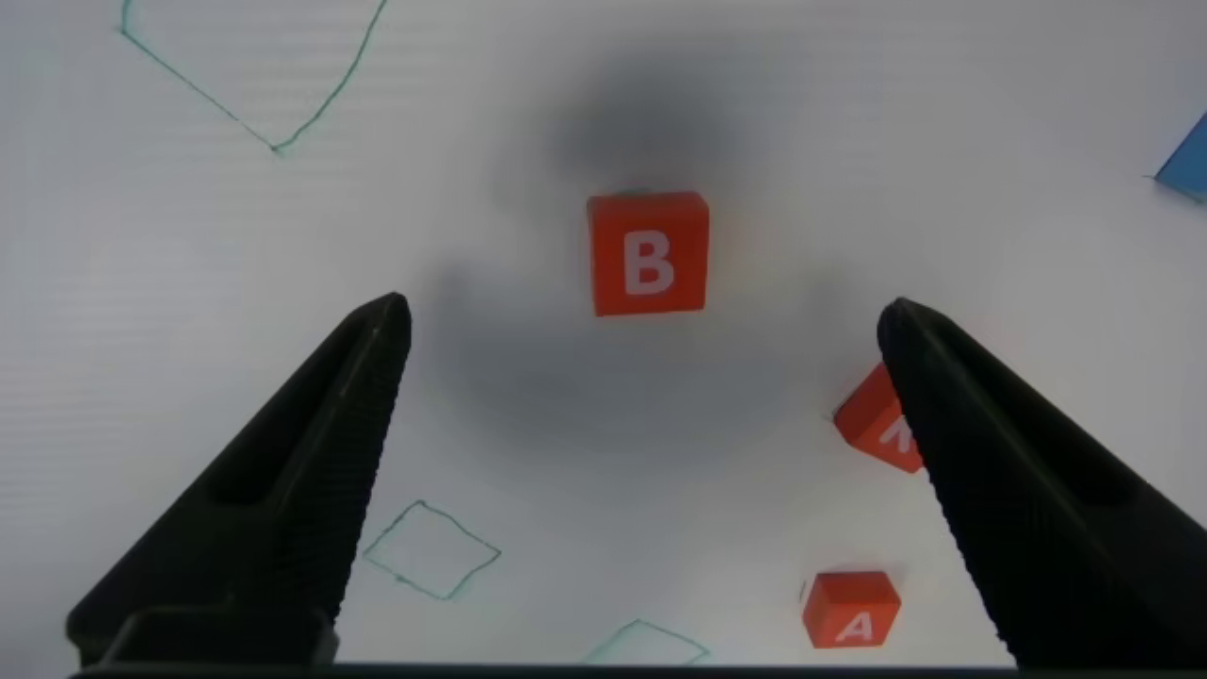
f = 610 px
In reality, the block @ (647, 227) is 1 in wide.
